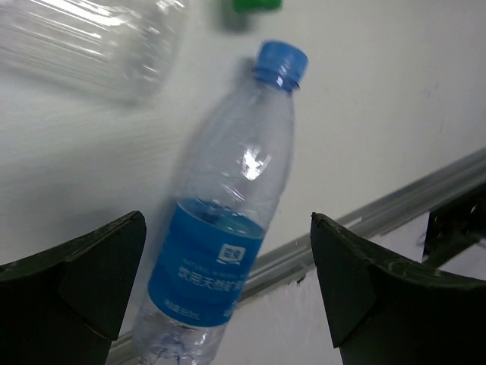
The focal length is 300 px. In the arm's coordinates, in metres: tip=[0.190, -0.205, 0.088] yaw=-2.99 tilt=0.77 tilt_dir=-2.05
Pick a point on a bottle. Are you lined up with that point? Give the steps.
Bottle: pixel (235, 184)
Where the gripper would land if it went straight down: (192, 193)
Offset right in the image ≈ 0.023 m
Offset up in the image ≈ 0.007 m
Image right, in the arm's axes = (cos(yaw), sin(yaw)) = (cos(-2.99), sin(-2.99)) = (-0.989, -0.151)
Image up, in the arm's axes = (-sin(yaw), cos(yaw)) = (0.151, -0.989)
Move = offset right × image right + offset up × image up = 0.023 × (-0.989, -0.151) + 0.007 × (0.151, -0.989) = (-0.022, -0.010) m
Target = tip + move = (0.190, -0.205) + (-0.022, -0.010) = (0.168, -0.215) m
Length of the move = √((-0.022)² + (-0.010)²) = 0.024 m
Lined up (within 0.02 m)? 0.024 ≥ 0.02, so no
